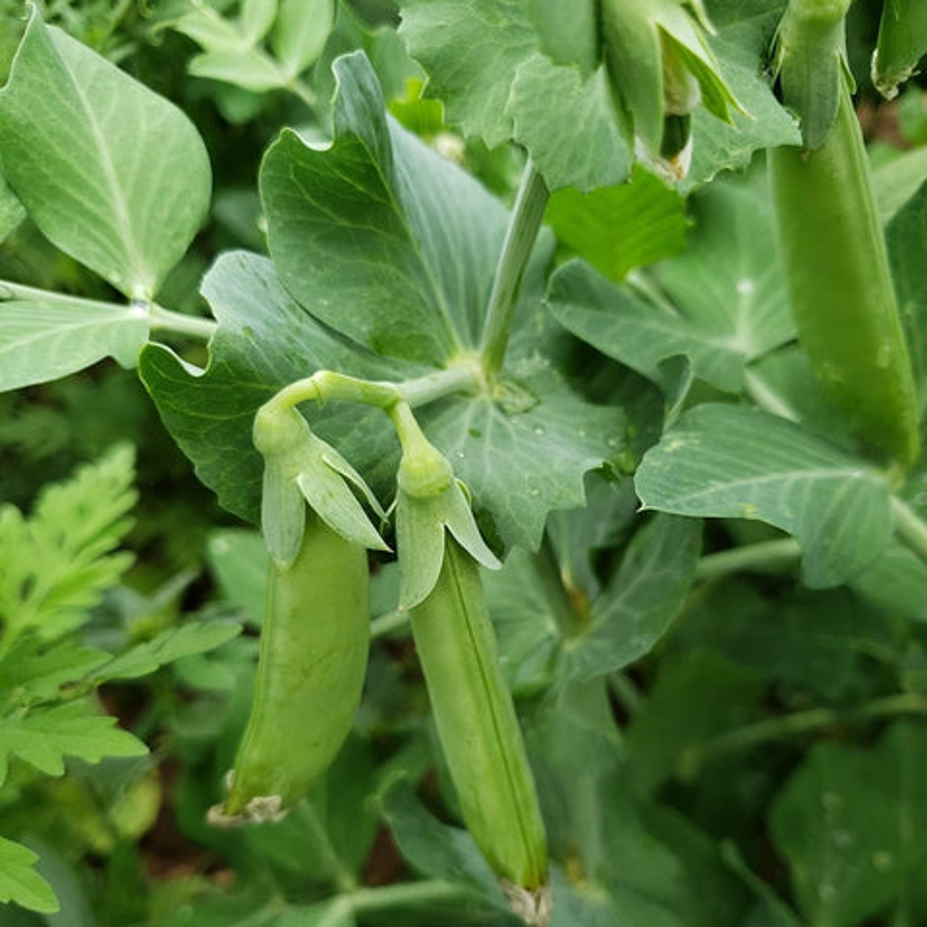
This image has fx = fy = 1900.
How far from the camera would you say the ripening pea pod at 466,676 is? (Unit: m) Reply in plain English.

0.287 m.

the camera and the pea plant stem at 512,267 more than 0.1 m apart? Yes or no?

Yes.

Depth estimate for the pea leaf at 396,321, please. (Unit: m) Reply in plain English.

It's about 0.316 m away.

